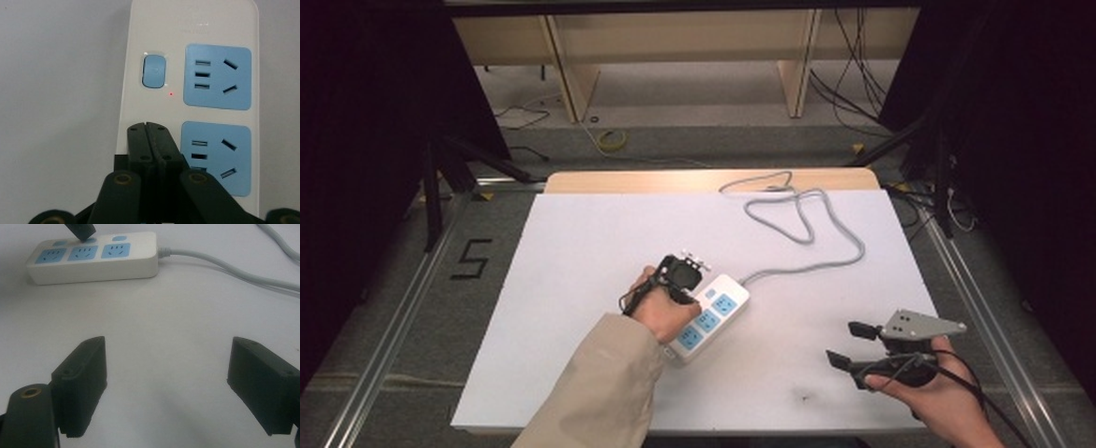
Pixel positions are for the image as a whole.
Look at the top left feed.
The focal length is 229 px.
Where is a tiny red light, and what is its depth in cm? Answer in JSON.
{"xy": [170, 94], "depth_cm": 12.0}
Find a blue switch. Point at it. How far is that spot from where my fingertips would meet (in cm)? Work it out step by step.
Where the fingertips would meet: pixel (147, 141), depth ≈ 11.4 cm
Blue switch: pixel (155, 69), depth ≈ 12.3 cm
Ahead = object depth − fingertip depth = 12.3 − 11.4 = 0.9 cm
Right of the fingertips ≈ 0.5 cm
Down from the fingertips ≈ -3.8 cm
Straight-line distance = √(ahead² + right² + down²) = √(0.9² + 0.5² + (-3.8)²) = 3.9 cm
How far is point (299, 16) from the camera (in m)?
0.160
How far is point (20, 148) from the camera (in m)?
0.145
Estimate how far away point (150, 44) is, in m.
0.126
